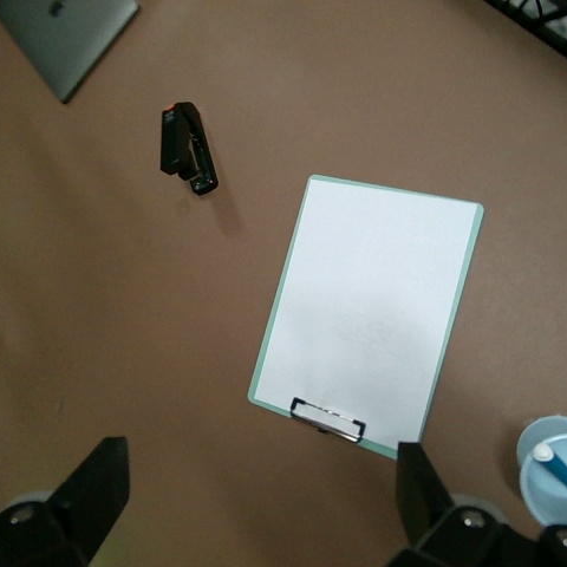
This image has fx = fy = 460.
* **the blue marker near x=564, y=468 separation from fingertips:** 0.355m
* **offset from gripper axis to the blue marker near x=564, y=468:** right by 0.248m, down by 0.128m
